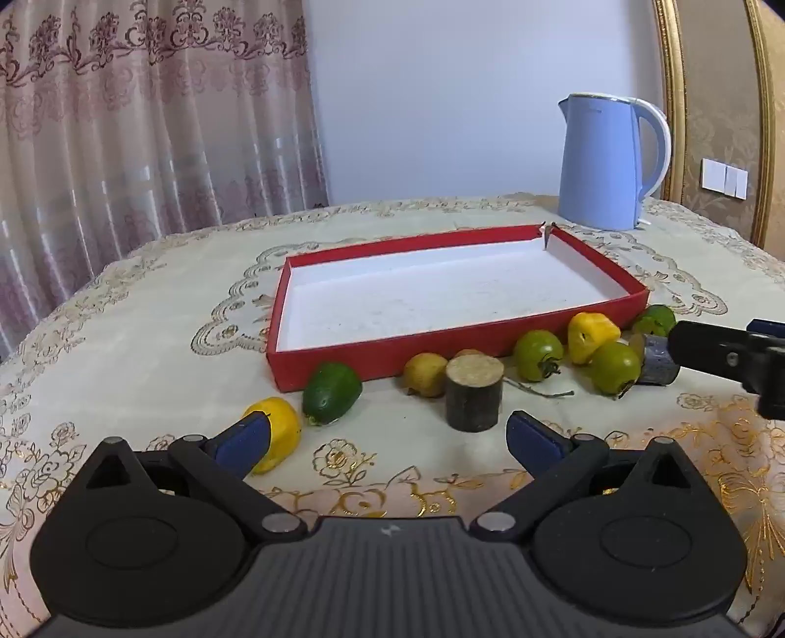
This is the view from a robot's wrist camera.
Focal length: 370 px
Input: If you index the photo as a matrix with rows counted from the top, does the blue kettle sit in a later row than the yellow fruit at pixel 284,421?
Output: No
Input: To put a marker next to the blue kettle on the side farthest from the green fruit at pixel 333,388, should it go on the right or left of the blue kettle in the photo?
Output: Right
Input: If the picture were mirrored horizontally, on which side of the blue kettle would the yellow fruit at pixel 284,421 show up, left or right?
Output: Right
